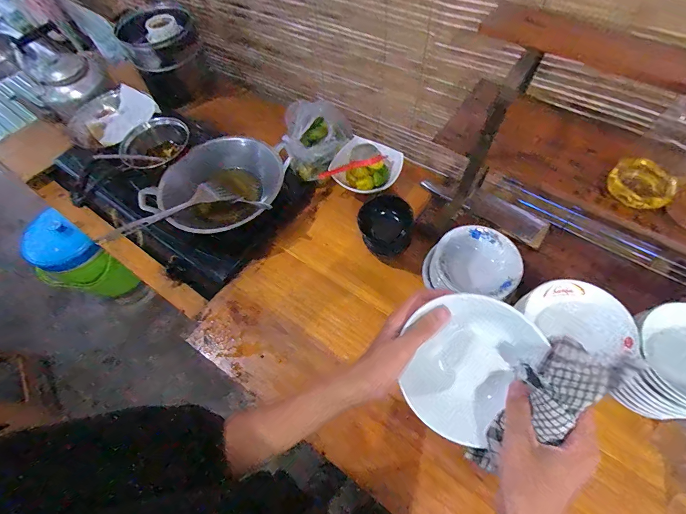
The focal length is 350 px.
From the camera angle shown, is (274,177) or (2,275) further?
(2,275)

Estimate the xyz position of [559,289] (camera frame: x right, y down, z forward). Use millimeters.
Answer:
(357, 53, 572)

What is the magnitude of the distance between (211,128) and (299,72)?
13.71 inches

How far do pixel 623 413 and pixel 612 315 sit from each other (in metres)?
0.176

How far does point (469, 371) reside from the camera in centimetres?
39.2

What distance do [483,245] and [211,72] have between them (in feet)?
2.993

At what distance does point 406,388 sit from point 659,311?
17.54 inches

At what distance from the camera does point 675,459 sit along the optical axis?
55.7cm

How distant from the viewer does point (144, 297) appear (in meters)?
1.547

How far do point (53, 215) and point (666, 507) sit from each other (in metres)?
1.769

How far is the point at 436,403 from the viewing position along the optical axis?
0.387 m

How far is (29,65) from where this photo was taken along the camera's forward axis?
3.211ft

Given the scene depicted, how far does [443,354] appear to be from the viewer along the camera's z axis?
39.7cm

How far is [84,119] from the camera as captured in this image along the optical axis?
3.074ft

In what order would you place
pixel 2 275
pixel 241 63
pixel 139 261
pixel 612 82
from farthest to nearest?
pixel 2 275
pixel 241 63
pixel 139 261
pixel 612 82

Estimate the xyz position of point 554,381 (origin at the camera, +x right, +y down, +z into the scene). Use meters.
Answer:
(0.191, 0.113, 0.313)

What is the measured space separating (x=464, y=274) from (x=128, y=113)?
909 mm

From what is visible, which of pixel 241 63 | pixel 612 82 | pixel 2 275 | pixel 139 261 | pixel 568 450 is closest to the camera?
pixel 568 450

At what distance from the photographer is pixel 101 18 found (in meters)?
1.165

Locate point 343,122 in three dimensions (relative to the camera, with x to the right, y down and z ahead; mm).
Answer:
(1, -355, 916)

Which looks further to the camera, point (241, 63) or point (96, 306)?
point (96, 306)

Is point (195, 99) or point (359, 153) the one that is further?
point (195, 99)

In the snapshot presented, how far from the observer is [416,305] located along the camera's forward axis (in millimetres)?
378
